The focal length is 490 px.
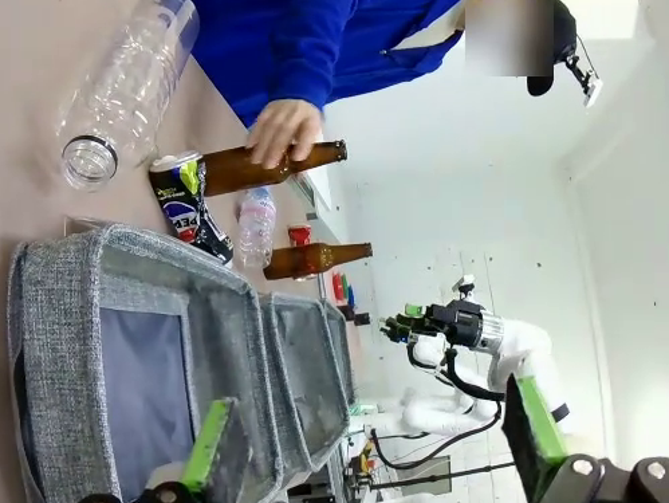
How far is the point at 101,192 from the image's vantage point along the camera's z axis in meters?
0.375

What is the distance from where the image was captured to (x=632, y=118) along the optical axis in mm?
2341

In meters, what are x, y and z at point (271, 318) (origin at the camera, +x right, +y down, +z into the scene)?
(-0.071, 0.075, 0.538)

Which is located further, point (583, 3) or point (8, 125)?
point (583, 3)

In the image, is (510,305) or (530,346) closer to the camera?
(530,346)

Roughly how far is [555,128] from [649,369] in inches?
66.21

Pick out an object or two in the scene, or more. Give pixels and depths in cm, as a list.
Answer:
- black can (189, 203): 48.1 cm

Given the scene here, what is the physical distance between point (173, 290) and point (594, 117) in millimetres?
3080

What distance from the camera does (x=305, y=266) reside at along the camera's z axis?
82.5 centimetres

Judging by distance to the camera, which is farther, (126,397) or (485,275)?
(485,275)

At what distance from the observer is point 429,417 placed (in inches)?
79.26

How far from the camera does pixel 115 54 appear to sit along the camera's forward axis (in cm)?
36.4

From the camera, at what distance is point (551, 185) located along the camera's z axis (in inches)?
137.22

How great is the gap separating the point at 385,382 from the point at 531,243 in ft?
4.960

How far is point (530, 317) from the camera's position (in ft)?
11.113

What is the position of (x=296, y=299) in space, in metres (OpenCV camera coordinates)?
(-0.053, 0.067, 0.677)

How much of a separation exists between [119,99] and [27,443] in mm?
250

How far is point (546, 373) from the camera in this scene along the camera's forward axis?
35.84 inches
